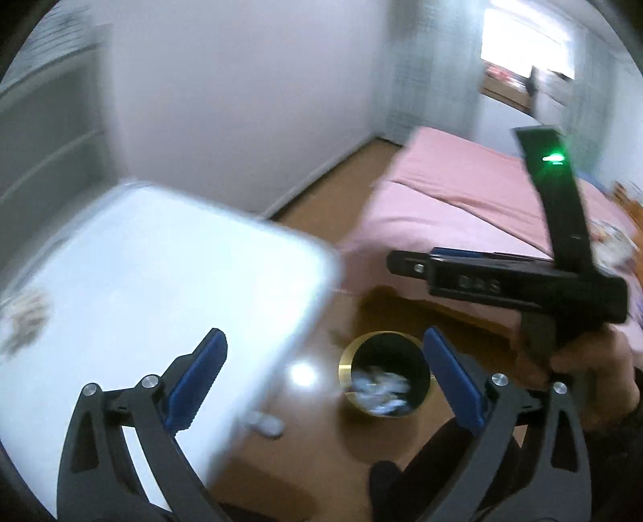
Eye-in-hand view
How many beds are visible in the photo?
There is one bed visible.
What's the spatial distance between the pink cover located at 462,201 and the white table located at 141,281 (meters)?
~0.993 metres
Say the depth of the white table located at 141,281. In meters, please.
~0.200 metres
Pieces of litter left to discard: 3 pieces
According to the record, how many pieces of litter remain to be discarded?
3 pieces
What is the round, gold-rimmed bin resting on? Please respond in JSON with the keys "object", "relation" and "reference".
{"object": "round gold-rimmed bin", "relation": "on", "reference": "floor"}
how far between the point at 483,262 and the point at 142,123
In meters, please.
~0.745 metres
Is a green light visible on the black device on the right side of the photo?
Yes, it is.
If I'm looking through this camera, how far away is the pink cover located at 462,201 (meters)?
~0.828 metres
